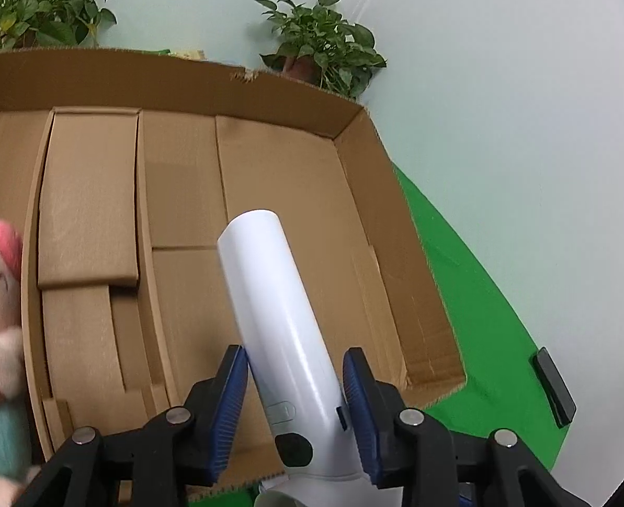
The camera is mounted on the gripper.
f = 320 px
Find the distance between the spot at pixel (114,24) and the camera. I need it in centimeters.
69.8 cm
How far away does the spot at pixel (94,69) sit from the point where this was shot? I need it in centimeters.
22.2 cm
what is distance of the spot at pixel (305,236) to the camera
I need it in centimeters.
33.5 cm
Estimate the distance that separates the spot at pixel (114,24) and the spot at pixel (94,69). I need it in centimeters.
85.4 cm
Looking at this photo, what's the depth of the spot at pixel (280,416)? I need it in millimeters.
102 mm
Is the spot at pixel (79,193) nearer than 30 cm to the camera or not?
yes
